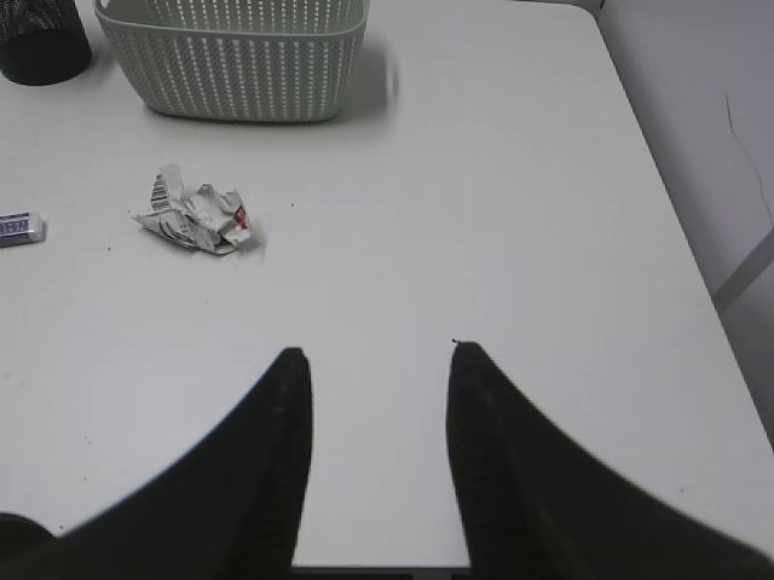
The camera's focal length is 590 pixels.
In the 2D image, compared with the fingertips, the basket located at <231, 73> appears higher.
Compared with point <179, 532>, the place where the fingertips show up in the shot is higher.
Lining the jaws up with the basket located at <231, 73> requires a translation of 10.9 cm to the left and 2.0 cm up.
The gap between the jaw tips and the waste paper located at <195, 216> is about 32.5 cm.
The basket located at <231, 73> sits 45.6 cm from the camera.
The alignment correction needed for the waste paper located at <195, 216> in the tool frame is 12.5 cm to the left and 6.5 cm down.
